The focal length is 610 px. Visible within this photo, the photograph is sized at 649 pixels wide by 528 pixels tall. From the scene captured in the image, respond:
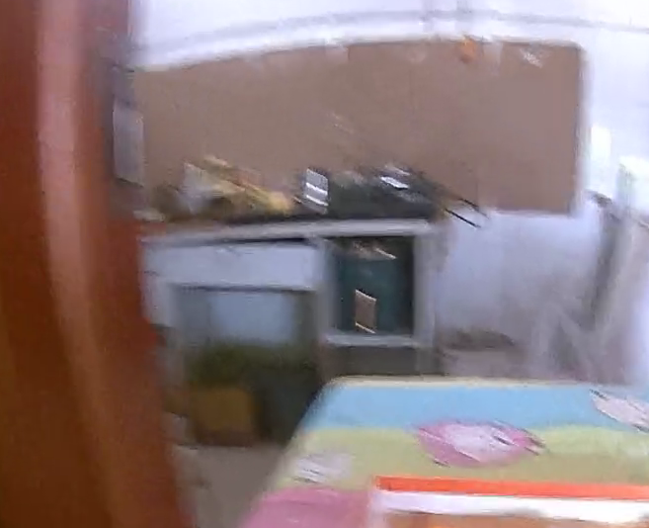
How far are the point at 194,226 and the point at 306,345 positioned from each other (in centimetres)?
58.9

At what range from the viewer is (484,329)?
86.28 inches

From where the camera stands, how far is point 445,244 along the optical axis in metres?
2.174

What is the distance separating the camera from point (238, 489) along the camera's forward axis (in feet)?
5.597

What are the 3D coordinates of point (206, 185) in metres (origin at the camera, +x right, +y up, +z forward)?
(-0.460, 0.323, 2.354)

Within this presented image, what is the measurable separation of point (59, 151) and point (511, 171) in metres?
2.064

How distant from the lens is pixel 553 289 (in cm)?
212.2

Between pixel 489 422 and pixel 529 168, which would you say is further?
pixel 529 168

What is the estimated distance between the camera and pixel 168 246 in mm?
1926

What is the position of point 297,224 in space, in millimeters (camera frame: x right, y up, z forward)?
(-80, 118, 1816)

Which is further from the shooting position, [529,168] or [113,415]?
[529,168]

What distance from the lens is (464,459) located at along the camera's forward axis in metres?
0.522

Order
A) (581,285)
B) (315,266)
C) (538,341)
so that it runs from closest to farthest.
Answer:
(538,341)
(315,266)
(581,285)

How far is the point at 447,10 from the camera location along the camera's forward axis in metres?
2.132

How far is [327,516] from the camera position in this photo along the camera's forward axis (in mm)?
439

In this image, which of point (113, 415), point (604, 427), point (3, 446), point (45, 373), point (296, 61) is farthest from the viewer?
point (296, 61)

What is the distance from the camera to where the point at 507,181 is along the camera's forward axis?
215.7cm

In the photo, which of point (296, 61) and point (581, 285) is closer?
point (581, 285)

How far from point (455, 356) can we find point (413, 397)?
4.419 feet

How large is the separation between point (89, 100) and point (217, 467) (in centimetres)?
174.9

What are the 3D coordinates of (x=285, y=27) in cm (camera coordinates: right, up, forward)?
(-17.9, 94.8, 227.8)

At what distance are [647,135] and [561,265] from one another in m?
0.613

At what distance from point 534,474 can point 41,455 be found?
1.331ft
